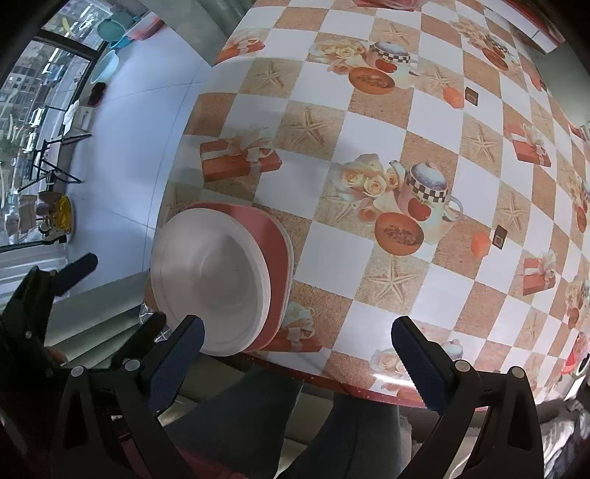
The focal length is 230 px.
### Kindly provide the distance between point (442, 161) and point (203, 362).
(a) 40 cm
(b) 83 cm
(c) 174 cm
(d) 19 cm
(b) 83 cm

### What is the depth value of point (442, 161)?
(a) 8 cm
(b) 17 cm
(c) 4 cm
(b) 17 cm

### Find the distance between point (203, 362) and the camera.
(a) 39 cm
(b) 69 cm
(b) 69 cm

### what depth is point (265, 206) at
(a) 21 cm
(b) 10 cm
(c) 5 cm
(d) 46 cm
(a) 21 cm

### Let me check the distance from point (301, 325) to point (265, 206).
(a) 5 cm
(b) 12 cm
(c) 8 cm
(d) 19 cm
(b) 12 cm

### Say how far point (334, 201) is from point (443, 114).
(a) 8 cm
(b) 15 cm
(b) 15 cm

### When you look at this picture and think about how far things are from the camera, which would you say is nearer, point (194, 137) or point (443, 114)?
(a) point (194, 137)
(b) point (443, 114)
(b) point (443, 114)

